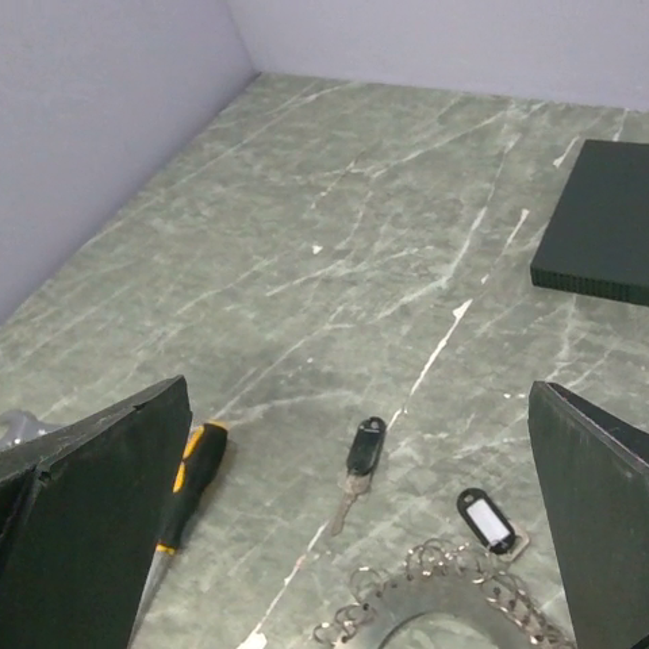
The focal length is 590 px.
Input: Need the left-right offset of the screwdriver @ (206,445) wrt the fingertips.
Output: 132 millimeters left
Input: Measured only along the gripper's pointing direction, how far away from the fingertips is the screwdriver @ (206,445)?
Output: ~138 millimeters
